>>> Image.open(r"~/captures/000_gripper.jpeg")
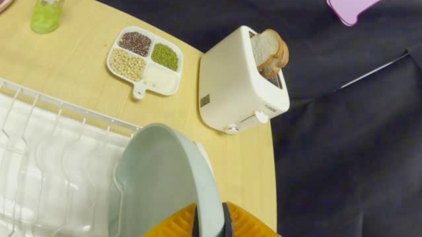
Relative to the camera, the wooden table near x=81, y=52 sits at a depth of 0.364m.
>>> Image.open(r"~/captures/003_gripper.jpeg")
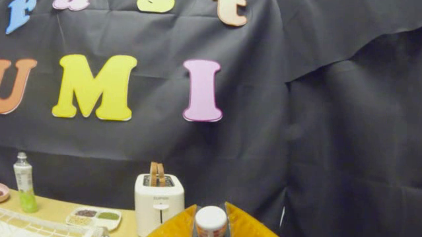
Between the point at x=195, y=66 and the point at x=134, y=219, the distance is 0.721m.
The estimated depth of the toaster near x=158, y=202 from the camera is 0.459m.
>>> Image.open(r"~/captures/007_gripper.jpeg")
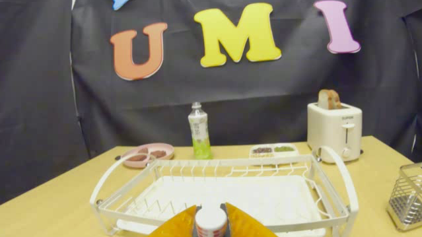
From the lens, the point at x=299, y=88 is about 0.820m away.
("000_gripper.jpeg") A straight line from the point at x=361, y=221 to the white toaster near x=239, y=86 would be 0.696m long.
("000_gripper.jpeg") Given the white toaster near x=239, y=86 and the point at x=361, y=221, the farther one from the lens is the point at x=361, y=221.
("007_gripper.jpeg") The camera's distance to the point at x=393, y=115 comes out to 0.721m.
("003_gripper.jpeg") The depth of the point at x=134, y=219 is 0.586m.
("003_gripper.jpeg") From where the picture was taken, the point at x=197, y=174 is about 0.832m away.
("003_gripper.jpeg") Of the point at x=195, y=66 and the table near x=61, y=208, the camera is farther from the point at x=195, y=66.
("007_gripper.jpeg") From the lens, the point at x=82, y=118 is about 1.023m away.
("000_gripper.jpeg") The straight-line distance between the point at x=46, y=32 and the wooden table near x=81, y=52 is 0.104m.
